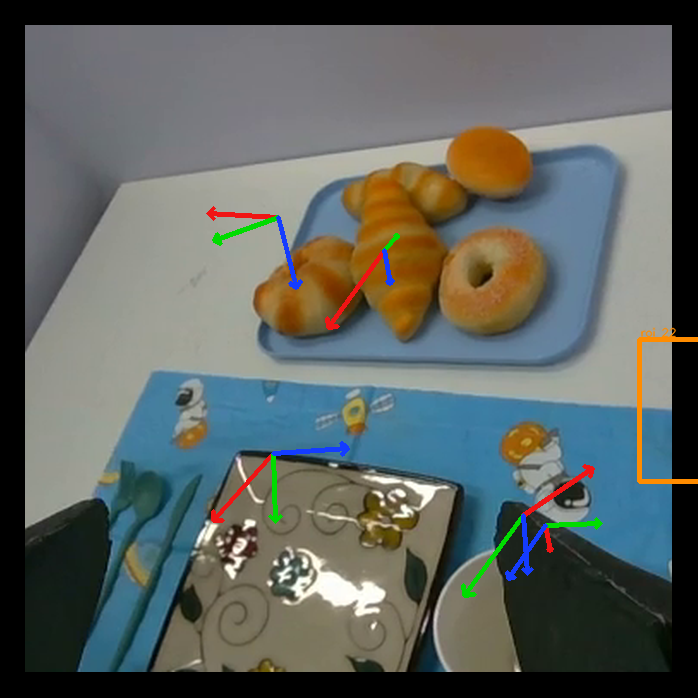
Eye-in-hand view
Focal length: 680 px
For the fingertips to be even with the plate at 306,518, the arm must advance 20.5 centimetres.
